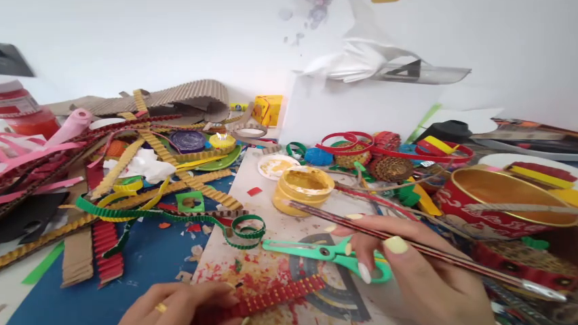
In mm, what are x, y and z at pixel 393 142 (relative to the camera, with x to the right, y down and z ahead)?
(160, -42, 372)

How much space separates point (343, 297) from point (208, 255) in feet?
0.426

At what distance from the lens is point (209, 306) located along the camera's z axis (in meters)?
0.152

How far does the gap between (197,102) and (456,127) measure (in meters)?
0.526

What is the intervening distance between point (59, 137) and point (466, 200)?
0.525m

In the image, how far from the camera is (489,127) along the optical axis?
0.553 meters

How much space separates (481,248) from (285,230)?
194 millimetres

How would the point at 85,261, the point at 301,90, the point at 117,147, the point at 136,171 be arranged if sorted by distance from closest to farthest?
1. the point at 85,261
2. the point at 136,171
3. the point at 117,147
4. the point at 301,90

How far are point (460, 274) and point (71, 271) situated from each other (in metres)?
0.294

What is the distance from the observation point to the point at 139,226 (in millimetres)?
214

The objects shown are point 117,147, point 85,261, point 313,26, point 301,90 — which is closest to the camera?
point 85,261

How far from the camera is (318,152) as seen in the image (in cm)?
34.8

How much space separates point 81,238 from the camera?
0.183m

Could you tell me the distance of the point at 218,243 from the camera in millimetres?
210

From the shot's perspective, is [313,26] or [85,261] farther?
[313,26]

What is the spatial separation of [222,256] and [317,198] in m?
0.133

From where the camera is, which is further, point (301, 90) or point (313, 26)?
point (313, 26)

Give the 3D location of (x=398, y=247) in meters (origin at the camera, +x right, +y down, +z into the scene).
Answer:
(0.064, 0.068, 0.141)

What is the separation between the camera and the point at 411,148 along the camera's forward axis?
1.329ft

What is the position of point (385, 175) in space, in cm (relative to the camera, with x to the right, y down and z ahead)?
(13.6, 2.6, 33.8)

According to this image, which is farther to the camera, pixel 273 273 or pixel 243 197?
pixel 243 197

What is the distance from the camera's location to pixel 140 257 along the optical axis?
0.186m

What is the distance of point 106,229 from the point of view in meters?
0.198
